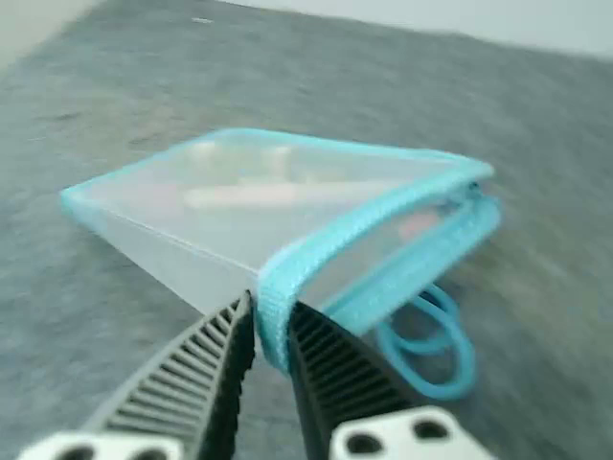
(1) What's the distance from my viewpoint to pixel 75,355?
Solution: Around 21.0 centimeters
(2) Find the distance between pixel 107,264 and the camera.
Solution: Around 23.9 centimeters
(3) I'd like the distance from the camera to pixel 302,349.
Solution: Around 10.3 centimeters
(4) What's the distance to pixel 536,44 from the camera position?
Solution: Around 34.9 centimeters
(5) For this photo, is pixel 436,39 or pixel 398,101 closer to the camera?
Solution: Pixel 398,101
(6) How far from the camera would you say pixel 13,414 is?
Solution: Around 19.5 centimeters
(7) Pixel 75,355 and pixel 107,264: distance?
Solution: Around 5.1 centimeters
